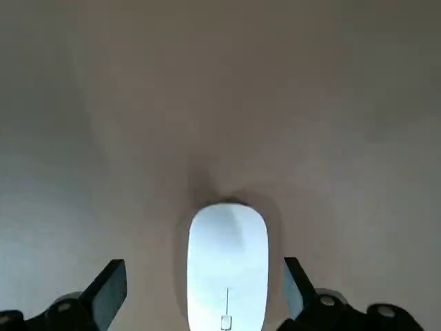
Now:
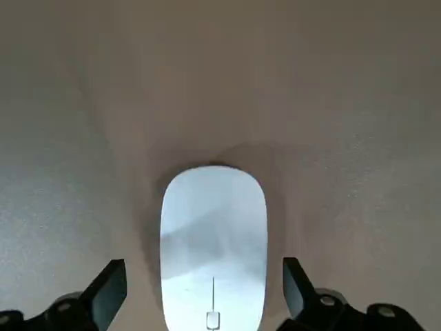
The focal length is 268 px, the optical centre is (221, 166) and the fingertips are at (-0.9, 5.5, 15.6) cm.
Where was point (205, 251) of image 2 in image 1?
[220, 270]
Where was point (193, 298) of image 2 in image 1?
[211, 305]
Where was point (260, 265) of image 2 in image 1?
[263, 279]
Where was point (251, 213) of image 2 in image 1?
[257, 241]
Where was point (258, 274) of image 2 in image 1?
[261, 286]
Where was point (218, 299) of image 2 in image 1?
[230, 305]
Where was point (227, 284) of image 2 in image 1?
[238, 294]
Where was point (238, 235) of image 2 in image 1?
[246, 257]
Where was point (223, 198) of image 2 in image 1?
[235, 229]
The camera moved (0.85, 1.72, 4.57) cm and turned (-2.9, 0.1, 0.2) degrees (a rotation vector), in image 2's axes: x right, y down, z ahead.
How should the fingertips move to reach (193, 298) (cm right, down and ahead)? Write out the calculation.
Same point in image 1: (211, 305)
Lens distortion: small
Corrected for the turn = (211, 305) rotated by (2.9, -0.1, -0.2) degrees = (211, 288)
Shift in x = 211 - 193 = 18 px
Pixels from centre = 211 - 221 = -10 px
Depth = (focal length * move right - pixels from centre * move ahead) / shift = (268 * 0.85 - (-10) * 4.57) / 18 = (227.8 - (-45.7)) / 18 = 273.5 / 18 = 15.2 cm
Right of the camera = (x - centre x) * depth / focal length = (193 - 221) * 15.2 / 268 = -1.6 cm
Down from the camera = (y - centre y) * depth / focal length = (298 - 166) * 15.2 / 268 = 7.5 cm
From the fingertips = (right, down, depth) - fingertips = (-1.6, 7.5, 15.2) - (-0.9, 5.5, 15.6) = (-0.7, 2.0, -0.4) cm
Between the fingers? no
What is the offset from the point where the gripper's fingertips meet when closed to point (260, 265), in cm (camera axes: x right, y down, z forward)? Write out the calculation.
Same point in image 1: (263, 279)
Lens distortion: small
Corrected for the turn = (263, 279) rotated by (2.9, -0.1, -0.2) degrees = (262, 263)
Shift in x = 262 - 260 = 2 px, too small to triangulate
Estimated depth ≈ 14.3 cm
Right of the camera = (x - centre x) * depth / focal length = (260 - 221) * 14.3 / 268 = 2.1 cm
Down from the camera = (y - centre y) * depth / focal length = (265 - 166) * 14.3 / 268 = 5.3 cm
From the fingertips = (right, down, depth) - fingertips = (2.1, 5.3, 14.3) - (-0.9, 5.5, 15.6) = (3.0, -0.2, -1.3) cm
Between the fingers? maybe
